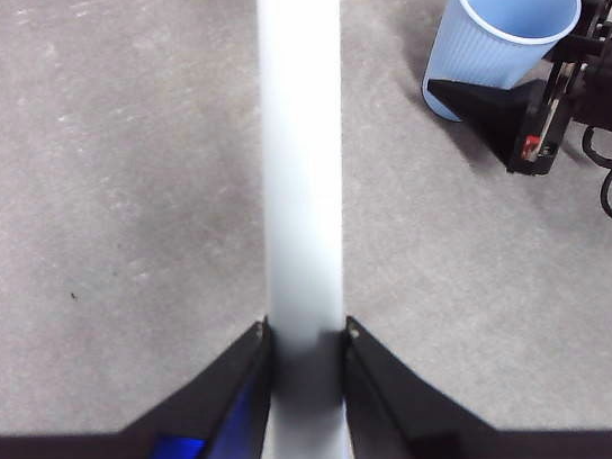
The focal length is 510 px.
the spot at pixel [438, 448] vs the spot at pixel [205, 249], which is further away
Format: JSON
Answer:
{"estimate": "spot at pixel [205, 249]"}
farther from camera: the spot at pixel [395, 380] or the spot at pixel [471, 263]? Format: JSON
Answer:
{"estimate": "spot at pixel [471, 263]"}
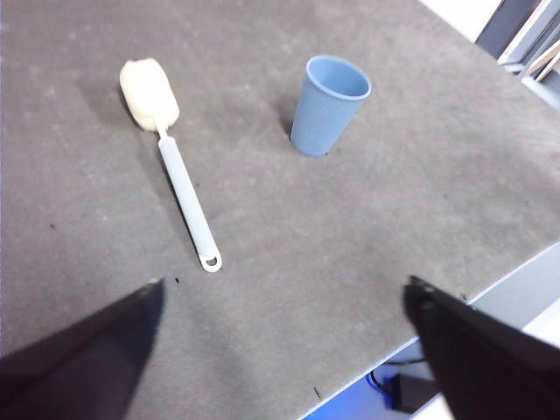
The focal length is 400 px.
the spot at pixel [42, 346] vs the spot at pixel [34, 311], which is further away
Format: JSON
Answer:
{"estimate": "spot at pixel [34, 311]"}
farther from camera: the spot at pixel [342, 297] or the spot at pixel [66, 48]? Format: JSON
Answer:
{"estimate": "spot at pixel [66, 48]"}
